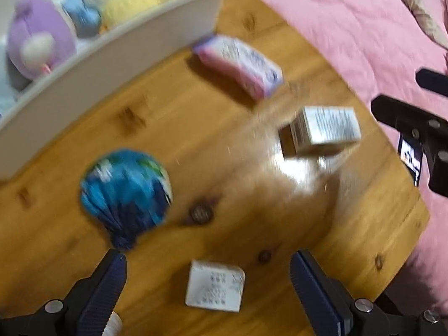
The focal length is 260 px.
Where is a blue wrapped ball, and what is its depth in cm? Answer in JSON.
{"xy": [125, 194], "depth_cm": 19.1}
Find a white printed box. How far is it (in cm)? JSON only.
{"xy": [324, 129], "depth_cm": 20.9}
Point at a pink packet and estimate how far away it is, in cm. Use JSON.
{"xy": [239, 64], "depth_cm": 22.0}
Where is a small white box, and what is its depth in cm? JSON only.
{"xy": [214, 284], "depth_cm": 17.9}
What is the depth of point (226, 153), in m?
0.24
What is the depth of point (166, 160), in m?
0.23
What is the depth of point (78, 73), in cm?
17.0
